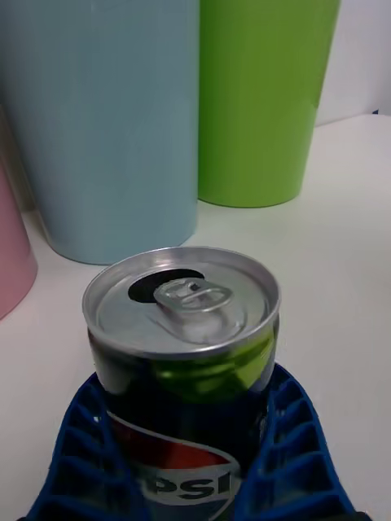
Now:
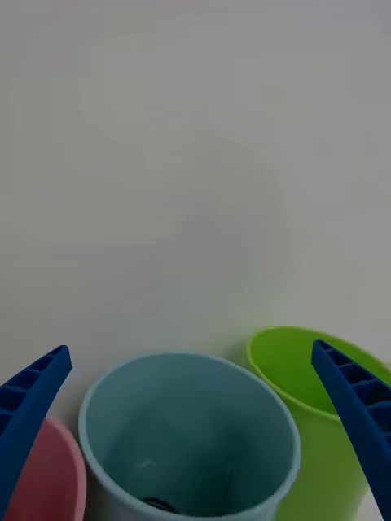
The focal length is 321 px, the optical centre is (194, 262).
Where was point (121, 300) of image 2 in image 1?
out of view
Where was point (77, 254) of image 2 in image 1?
out of view
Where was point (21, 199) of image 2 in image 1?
out of view
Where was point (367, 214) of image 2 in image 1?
out of view
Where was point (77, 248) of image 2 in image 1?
out of view
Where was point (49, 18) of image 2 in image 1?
out of view
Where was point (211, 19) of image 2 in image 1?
out of view
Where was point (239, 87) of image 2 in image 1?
out of view
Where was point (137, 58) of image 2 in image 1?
out of view
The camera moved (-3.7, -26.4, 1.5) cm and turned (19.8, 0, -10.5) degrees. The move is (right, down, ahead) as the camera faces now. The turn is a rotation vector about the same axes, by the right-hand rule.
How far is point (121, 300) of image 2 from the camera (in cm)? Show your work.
Same point in image 1: out of view, so can't triangulate
Depth by eye: about 28.7 cm
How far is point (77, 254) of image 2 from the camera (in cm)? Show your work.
Same point in image 1: out of view, so can't triangulate
Depth by eye: about 25.1 cm
